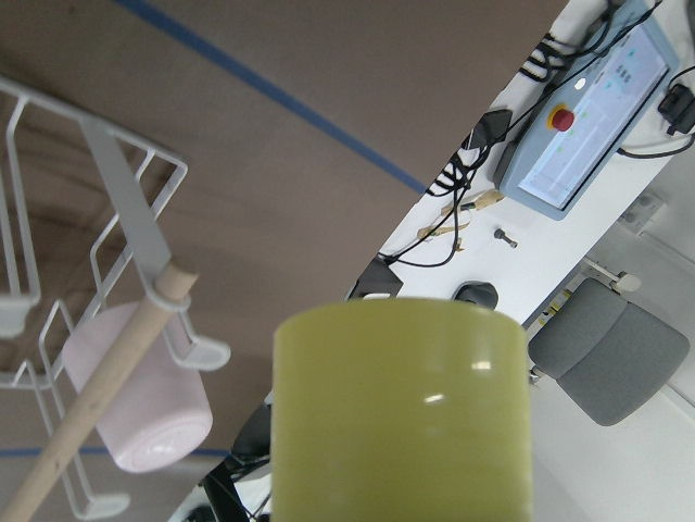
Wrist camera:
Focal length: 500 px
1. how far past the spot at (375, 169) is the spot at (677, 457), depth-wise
It's 143.6 cm deeper.
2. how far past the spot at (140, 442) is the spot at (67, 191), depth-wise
It's 6.5 cm deeper.
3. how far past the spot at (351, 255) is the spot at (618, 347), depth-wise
It's 135.5 cm deeper.
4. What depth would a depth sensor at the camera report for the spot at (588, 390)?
Roughly 190.6 cm from the viewpoint.
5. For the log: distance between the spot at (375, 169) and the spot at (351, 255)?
~9.9 cm
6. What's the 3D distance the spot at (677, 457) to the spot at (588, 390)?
Straight line: 42.4 cm.
